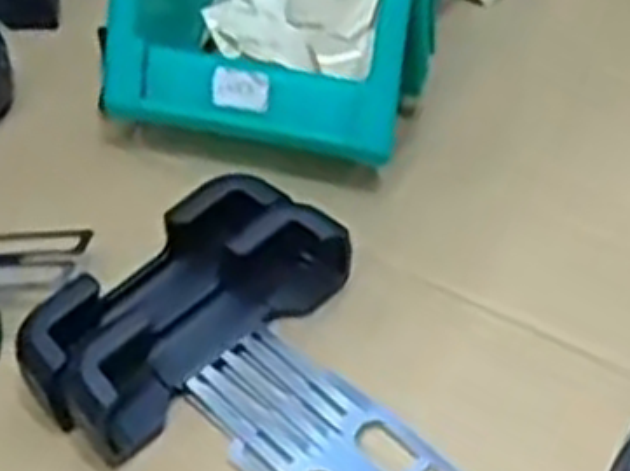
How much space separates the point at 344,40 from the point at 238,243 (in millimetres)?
116

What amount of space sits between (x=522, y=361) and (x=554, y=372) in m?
0.011

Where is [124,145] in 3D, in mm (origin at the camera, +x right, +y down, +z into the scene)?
(-70, -33, 462)

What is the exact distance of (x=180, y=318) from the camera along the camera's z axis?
0.398 m

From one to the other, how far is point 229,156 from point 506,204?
103 mm

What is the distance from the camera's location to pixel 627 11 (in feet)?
1.605

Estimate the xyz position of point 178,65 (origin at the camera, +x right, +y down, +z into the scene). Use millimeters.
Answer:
(-47, -60, 435)

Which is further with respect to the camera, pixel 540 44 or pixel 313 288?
pixel 540 44

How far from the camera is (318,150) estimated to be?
1.411 ft

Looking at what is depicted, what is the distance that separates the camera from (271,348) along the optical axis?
395mm

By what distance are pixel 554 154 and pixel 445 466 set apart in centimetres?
13.9

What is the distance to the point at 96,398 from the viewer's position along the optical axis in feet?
1.164

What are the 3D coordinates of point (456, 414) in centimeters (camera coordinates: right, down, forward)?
(4.4, 5.5, 37.7)

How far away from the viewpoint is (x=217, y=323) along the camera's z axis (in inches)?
15.72

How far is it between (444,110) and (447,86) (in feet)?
0.038

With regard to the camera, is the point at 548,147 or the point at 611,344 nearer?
the point at 611,344

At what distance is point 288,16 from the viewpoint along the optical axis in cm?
47.0

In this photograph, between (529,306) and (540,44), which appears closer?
(529,306)

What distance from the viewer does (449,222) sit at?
42.8 centimetres

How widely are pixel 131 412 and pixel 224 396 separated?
0.092ft

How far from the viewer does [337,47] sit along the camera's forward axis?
46.2 cm
